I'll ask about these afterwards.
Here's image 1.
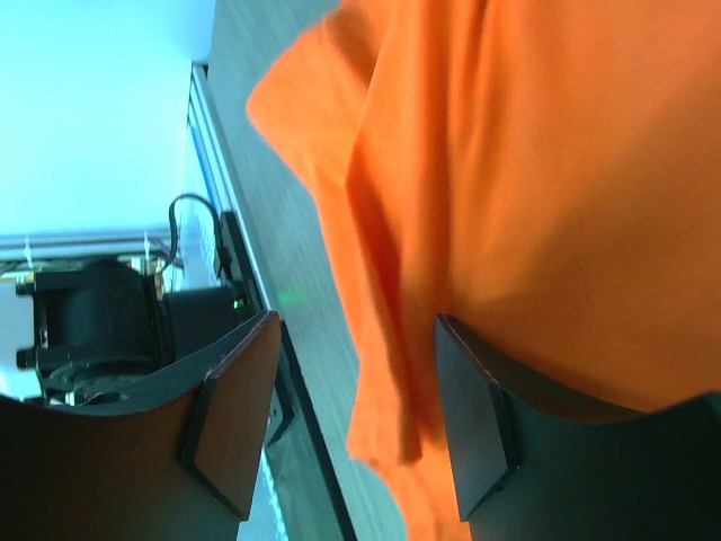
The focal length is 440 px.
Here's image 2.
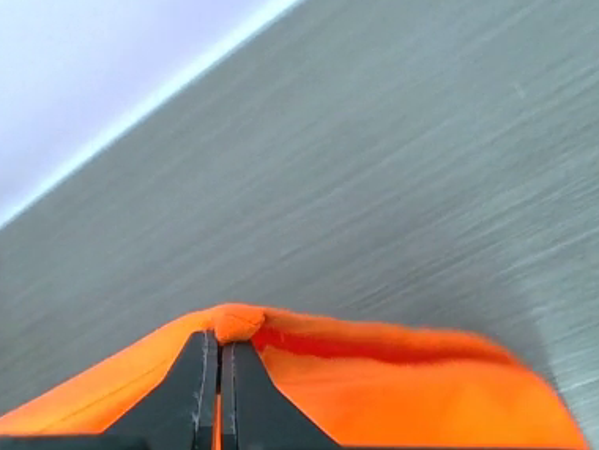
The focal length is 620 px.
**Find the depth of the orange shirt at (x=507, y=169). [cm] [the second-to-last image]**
~12.3 cm.

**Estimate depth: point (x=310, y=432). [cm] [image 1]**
~28.6 cm.

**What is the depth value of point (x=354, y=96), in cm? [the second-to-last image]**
~16.9 cm.

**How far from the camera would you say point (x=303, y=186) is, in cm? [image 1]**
~25.5 cm.

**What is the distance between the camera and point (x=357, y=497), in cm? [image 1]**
~23.3 cm.

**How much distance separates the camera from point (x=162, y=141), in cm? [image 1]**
~56.5 cm.

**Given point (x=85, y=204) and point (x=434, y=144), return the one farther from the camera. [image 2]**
Point (x=85, y=204).

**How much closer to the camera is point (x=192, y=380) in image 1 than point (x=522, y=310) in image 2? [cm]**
36.0 cm.

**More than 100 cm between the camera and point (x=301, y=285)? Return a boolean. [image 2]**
False

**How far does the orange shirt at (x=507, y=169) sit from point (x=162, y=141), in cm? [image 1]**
~55.1 cm.

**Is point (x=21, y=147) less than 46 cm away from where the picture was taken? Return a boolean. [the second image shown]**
False

